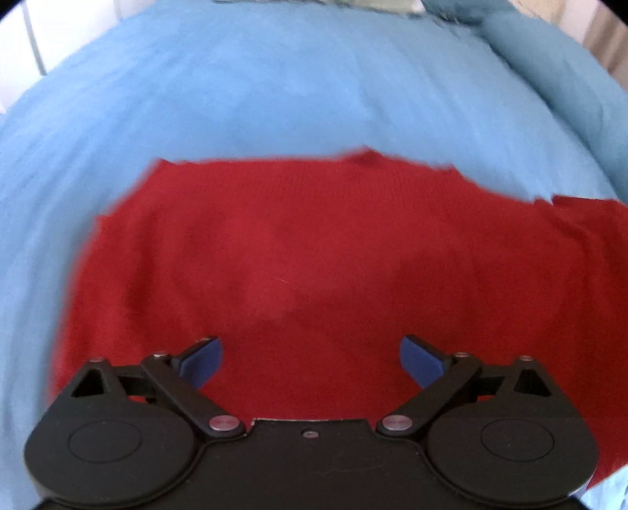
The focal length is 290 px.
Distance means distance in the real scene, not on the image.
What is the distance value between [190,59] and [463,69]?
1.552ft

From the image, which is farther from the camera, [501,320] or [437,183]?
[437,183]

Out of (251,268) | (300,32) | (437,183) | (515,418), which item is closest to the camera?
(515,418)

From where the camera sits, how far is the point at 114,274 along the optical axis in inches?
6.18

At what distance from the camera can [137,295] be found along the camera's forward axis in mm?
154

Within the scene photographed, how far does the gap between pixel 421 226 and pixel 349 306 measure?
0.083 metres

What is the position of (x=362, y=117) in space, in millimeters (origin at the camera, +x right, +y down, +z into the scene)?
(51, -157, 263)

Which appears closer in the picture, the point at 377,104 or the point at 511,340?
the point at 511,340

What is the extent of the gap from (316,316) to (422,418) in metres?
0.103

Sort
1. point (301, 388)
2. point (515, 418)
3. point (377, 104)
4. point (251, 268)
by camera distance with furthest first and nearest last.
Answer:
point (377, 104)
point (251, 268)
point (301, 388)
point (515, 418)

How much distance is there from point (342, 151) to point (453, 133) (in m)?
0.146

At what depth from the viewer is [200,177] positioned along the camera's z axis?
0.201m

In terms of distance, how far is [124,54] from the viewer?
1.097ft

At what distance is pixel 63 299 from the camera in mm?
148

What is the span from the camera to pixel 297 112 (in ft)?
0.840

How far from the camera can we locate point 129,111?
0.804 ft

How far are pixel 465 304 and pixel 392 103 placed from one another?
241 mm

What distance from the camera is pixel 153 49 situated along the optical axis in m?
0.339

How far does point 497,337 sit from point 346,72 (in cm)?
34.7

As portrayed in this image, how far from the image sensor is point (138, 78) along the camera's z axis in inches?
11.17

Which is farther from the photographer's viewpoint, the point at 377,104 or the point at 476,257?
the point at 377,104

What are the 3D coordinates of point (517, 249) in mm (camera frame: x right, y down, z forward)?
(173, -20, 201)

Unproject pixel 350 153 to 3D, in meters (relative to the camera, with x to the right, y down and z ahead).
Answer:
(0.032, -0.098, 0.227)
